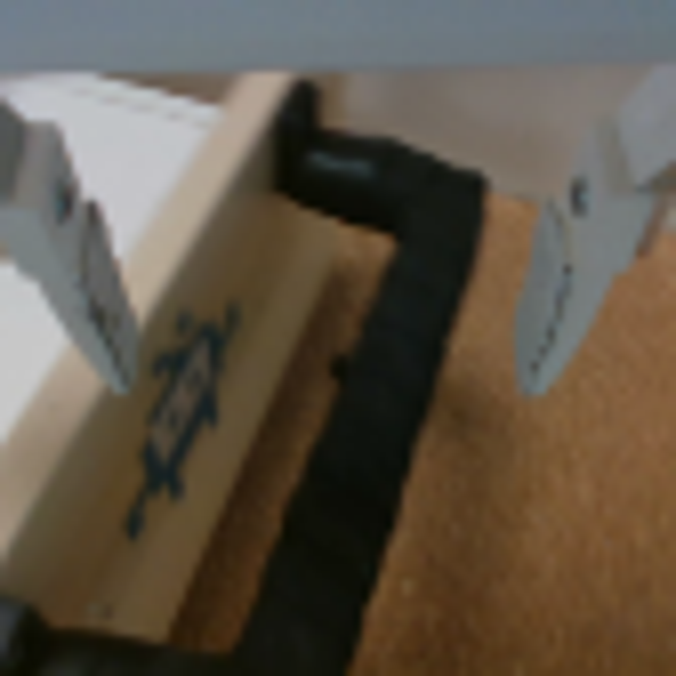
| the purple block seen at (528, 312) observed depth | Not found. |
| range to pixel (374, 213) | 29 centimetres. |
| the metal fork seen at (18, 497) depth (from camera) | Not in the image. |
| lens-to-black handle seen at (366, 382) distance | 24 centimetres. |
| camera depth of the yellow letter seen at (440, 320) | Yellow letter not visible. |
